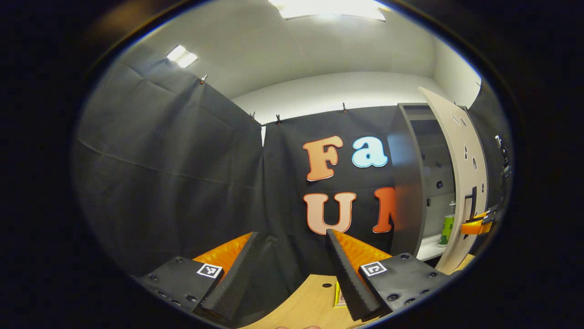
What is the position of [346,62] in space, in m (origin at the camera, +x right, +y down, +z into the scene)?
(0.792, -1.673, 1.483)

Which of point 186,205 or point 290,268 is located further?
point 290,268

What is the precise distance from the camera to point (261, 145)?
113.8cm

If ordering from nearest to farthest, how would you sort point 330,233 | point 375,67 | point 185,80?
point 330,233
point 185,80
point 375,67

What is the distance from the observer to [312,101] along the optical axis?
5.627 ft

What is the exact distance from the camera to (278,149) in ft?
3.61

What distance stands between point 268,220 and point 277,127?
0.84 m

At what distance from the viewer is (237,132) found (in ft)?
2.88

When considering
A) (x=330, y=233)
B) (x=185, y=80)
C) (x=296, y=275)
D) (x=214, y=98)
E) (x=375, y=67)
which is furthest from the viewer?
(x=375, y=67)

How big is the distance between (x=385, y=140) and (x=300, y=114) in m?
0.72

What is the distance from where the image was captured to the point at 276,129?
1177mm

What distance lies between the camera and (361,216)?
2.405ft

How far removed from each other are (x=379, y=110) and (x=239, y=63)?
80.71 inches

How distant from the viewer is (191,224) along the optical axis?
462 millimetres

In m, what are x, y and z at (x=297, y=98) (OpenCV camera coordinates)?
(0.086, -1.040, 1.821)

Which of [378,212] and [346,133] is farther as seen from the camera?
[346,133]

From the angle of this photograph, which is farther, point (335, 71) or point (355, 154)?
point (335, 71)

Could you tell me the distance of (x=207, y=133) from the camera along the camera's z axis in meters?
0.62

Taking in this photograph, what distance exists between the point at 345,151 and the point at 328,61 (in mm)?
1699

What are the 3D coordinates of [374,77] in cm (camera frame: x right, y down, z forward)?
(118.0, -139.7, 144.1)

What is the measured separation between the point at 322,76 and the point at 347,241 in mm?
2335

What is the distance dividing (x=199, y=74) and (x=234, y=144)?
2149mm

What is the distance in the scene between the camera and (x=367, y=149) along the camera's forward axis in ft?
2.74
